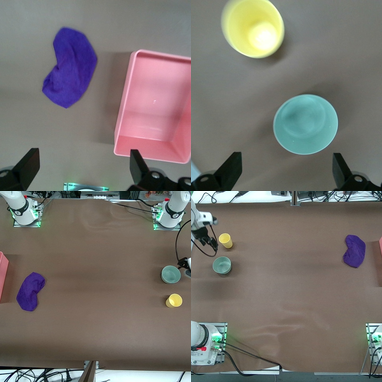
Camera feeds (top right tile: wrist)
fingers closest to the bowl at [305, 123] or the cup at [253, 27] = The bowl.
